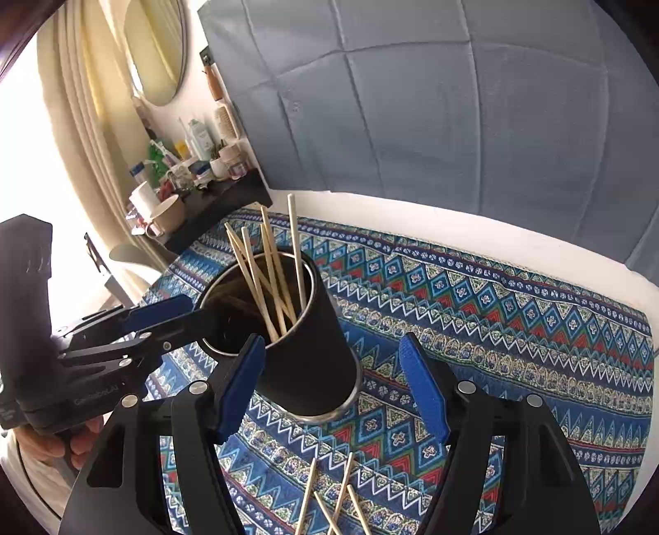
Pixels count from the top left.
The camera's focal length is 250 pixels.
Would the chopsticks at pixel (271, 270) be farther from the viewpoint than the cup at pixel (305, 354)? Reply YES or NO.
YES
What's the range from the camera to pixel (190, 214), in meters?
The depth is 0.611 meters.
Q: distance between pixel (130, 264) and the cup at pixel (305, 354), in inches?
That's roughly 29.0 inches.
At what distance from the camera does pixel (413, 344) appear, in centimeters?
10.0 centimeters from the camera.
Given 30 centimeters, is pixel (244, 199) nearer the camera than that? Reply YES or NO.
NO
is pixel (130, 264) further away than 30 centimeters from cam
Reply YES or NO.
YES
